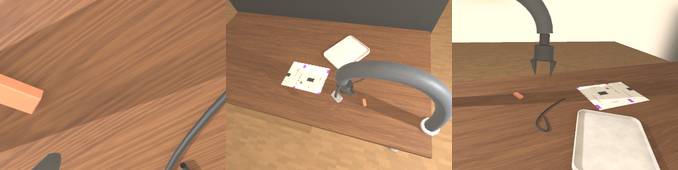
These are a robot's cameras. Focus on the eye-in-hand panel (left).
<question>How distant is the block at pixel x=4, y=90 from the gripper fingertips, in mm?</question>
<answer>About 131 mm from the block at pixel x=4, y=90.</answer>
